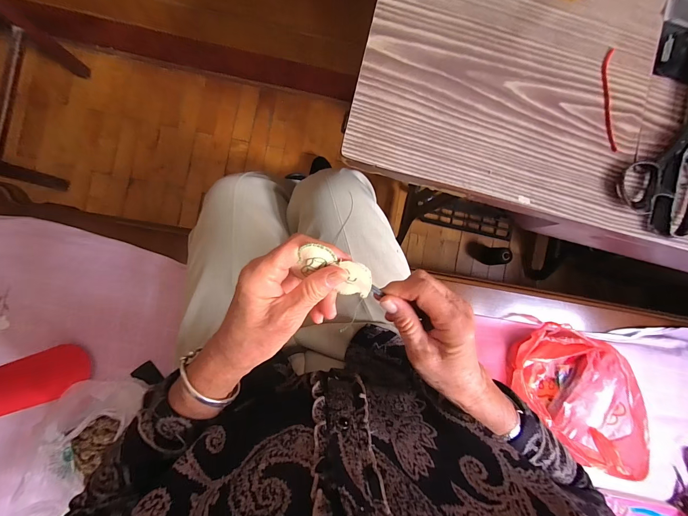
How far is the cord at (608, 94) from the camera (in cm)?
29.4
